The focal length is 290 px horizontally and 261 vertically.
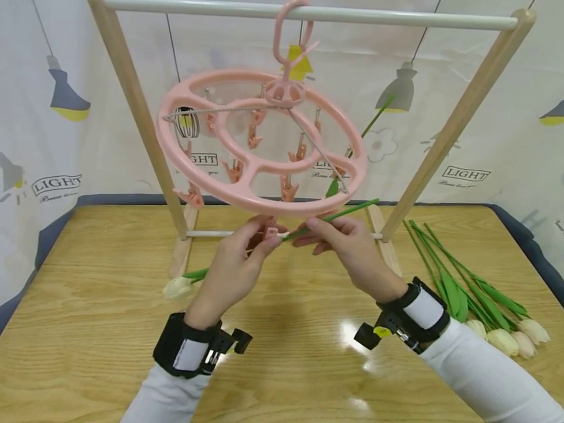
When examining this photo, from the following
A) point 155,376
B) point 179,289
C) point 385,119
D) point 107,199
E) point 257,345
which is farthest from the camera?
point 107,199

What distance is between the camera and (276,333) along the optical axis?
0.494m

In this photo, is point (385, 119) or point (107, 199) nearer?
point (385, 119)

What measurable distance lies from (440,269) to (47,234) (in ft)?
2.618

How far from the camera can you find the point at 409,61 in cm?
48.1

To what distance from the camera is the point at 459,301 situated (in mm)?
529

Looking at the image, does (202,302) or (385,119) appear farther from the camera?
(385,119)

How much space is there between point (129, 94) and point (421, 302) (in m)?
0.424

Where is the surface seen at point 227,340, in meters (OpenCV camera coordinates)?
(-0.061, 0.160, 0.329)

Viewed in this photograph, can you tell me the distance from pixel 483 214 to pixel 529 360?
35.4 centimetres

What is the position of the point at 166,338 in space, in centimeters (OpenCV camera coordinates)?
(-12.3, 15.2, 31.7)

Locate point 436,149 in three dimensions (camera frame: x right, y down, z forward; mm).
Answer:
(228, -100, 431)

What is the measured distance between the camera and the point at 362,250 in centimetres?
33.6

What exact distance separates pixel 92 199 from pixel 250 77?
470mm

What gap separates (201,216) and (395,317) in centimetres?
48.5

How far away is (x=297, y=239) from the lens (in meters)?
0.394

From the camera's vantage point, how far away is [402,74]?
49.6 cm

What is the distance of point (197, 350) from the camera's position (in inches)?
11.97

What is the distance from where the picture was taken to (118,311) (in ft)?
1.684

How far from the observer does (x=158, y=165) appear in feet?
1.463

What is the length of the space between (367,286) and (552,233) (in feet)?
1.770

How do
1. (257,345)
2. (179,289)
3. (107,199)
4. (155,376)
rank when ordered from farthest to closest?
1. (107,199)
2. (257,345)
3. (179,289)
4. (155,376)
